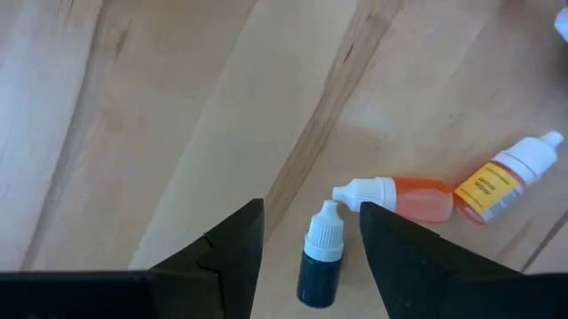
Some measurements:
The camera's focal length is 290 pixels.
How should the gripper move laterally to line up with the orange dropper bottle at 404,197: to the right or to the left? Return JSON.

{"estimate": "right"}

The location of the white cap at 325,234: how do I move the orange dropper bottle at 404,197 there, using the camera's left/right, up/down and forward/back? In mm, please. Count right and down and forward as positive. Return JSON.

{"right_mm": -32, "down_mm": 17, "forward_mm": 6}

